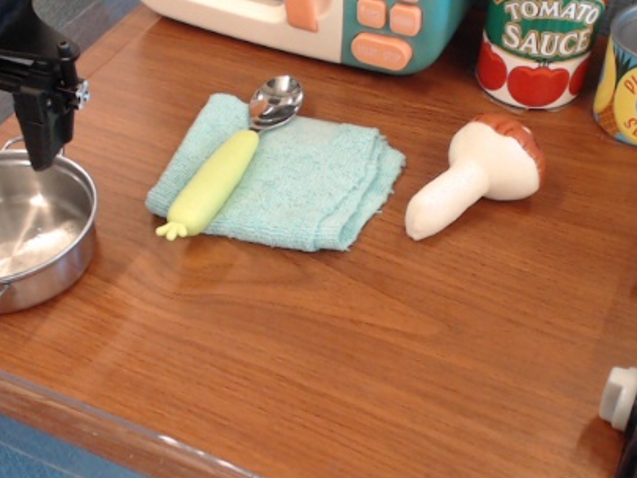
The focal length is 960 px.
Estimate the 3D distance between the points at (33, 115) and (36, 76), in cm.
1.7
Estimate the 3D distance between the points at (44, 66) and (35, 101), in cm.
1.6
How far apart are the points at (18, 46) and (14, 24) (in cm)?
1.6
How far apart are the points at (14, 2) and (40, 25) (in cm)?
1.6
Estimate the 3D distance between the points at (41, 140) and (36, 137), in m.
0.002
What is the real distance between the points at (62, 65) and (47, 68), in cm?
1.0
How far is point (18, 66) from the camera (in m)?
0.423
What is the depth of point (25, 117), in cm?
42.1
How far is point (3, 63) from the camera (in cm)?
42.4
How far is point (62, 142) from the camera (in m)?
0.457
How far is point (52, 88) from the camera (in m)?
0.416
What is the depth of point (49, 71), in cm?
41.1
